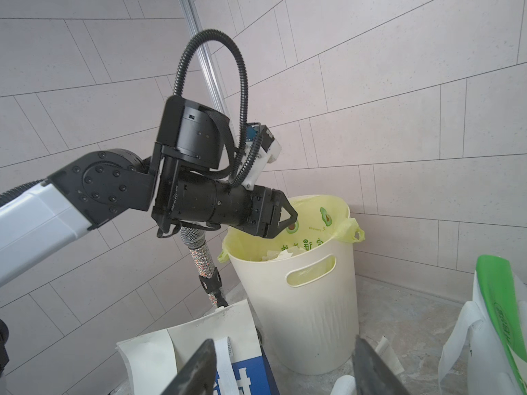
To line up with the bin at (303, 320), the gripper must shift right.
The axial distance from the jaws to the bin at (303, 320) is 237 mm.
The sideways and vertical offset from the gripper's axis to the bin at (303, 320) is 33 mm right and 257 mm down.
